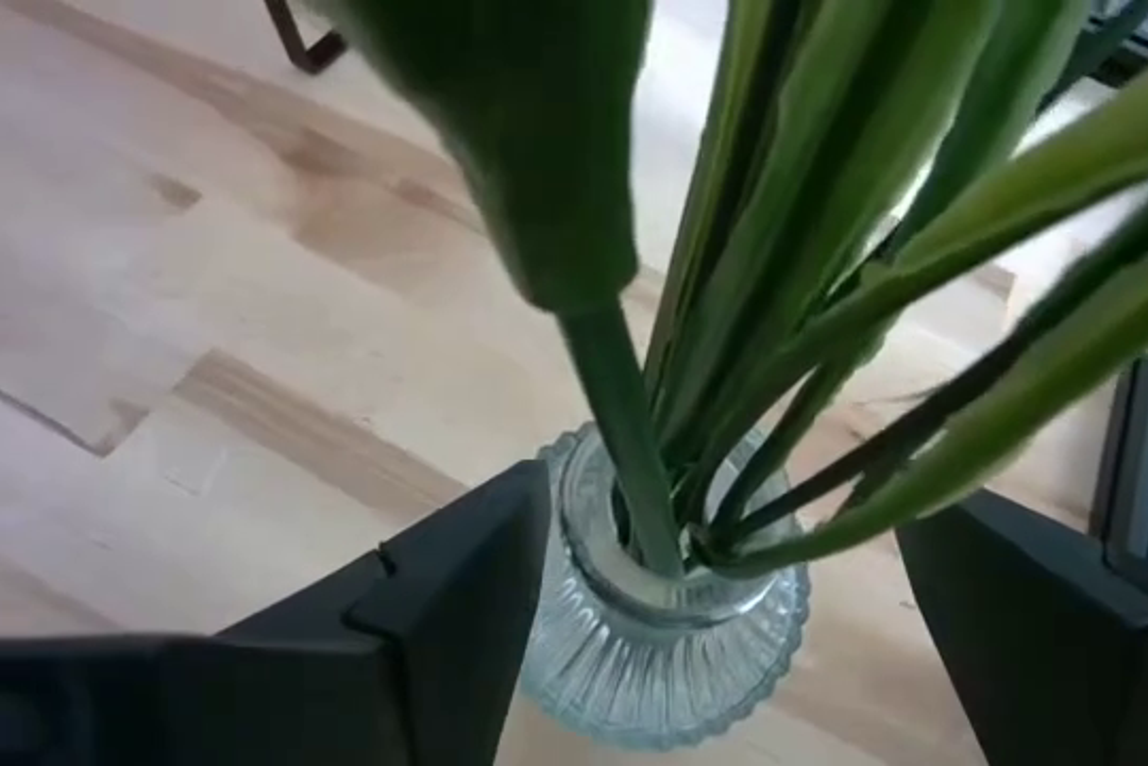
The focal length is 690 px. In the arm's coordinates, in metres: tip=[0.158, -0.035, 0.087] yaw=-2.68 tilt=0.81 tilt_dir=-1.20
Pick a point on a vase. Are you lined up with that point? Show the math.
Vase: at (662, 652)
Spot straight below the gripper: (741, 493)
Offset right in the image ≈ -0.011 m
Offset up in the image ≈ -0.021 m
Image right, in the arm's axes = (cos(yaw), sin(yaw)) = (cos(-2.68), sin(-2.68)) = (-0.895, -0.445)
Image up, in the arm's axes = (-sin(yaw), cos(yaw)) = (0.445, -0.895)
Move = offset right × image right + offset up × image up = -0.011 × (-0.895, -0.445) + (-0.021) × (0.445, -0.895) = (0.000, 0.024) m
Goal = tip + move = (0.158, -0.035) + (0.000, 0.024) = (0.158, -0.011) m
Distance to move = √(0.000² + 0.024²) = 0.024 m
Lined up (within 0.02 m)? 0.024 ≥ 0.02, so no
